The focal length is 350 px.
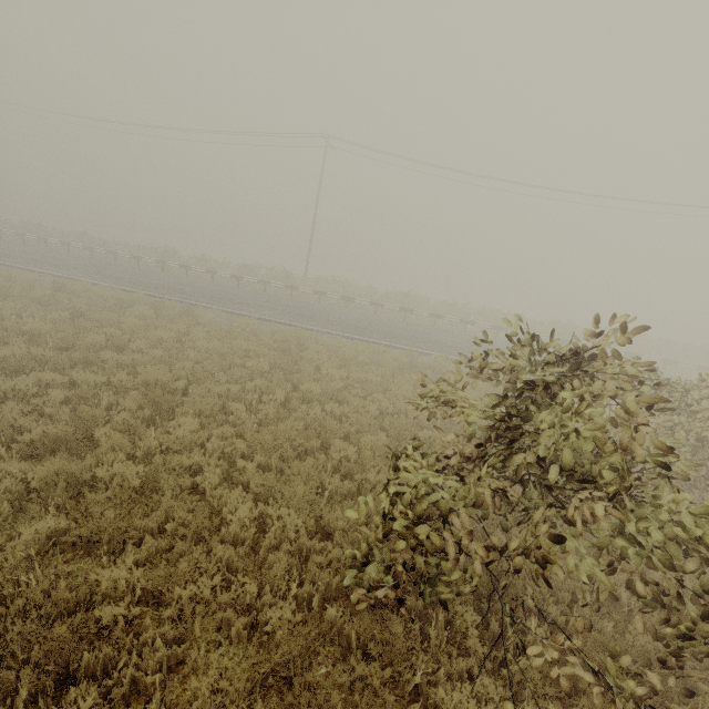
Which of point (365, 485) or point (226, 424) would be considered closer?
point (365, 485)

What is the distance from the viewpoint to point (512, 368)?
12.4 ft

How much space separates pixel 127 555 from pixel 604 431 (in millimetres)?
5327

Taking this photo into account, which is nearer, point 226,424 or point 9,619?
point 9,619

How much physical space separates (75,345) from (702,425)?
1496cm

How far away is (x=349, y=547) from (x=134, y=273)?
949 inches

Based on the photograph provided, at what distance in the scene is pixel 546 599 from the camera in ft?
15.4

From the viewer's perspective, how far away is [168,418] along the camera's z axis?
7789 mm

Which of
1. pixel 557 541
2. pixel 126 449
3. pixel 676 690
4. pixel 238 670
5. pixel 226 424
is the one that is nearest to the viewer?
pixel 557 541

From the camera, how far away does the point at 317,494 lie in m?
6.29

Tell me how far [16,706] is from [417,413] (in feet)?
25.0

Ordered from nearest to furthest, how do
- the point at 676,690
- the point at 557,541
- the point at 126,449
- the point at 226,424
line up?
the point at 557,541 → the point at 676,690 → the point at 126,449 → the point at 226,424

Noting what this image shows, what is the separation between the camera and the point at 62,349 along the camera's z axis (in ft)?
32.4

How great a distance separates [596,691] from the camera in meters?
3.04

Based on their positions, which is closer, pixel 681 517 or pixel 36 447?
pixel 681 517

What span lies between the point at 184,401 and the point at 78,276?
53.2 ft

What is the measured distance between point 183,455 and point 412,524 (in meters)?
4.09

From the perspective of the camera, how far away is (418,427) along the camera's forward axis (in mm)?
9008

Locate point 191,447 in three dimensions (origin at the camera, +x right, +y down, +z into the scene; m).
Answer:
(-3.06, 1.73, 6.64)

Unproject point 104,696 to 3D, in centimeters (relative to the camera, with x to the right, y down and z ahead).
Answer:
(-222, 303, 314)

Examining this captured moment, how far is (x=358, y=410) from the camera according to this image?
9117 millimetres

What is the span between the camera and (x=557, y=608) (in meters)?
4.63

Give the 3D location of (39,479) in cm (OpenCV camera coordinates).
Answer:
(-438, 173, 492)
